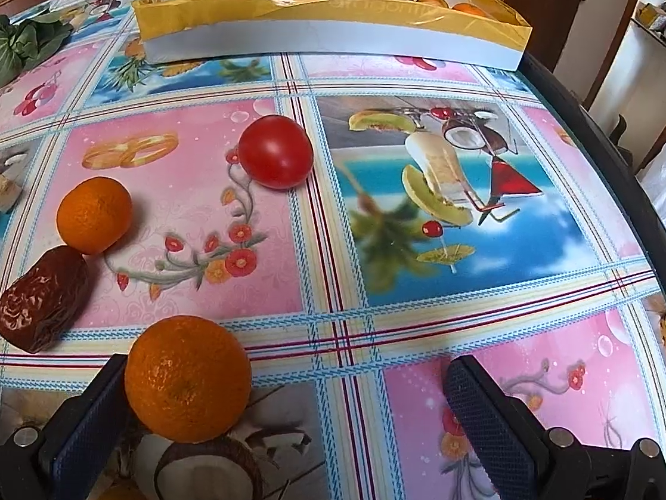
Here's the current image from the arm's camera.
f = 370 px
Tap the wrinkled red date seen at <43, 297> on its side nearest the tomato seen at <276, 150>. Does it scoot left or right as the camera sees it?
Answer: Left.
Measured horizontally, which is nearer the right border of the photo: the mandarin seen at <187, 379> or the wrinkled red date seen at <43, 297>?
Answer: The mandarin.
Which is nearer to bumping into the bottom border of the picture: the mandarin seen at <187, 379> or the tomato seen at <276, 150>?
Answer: The mandarin.
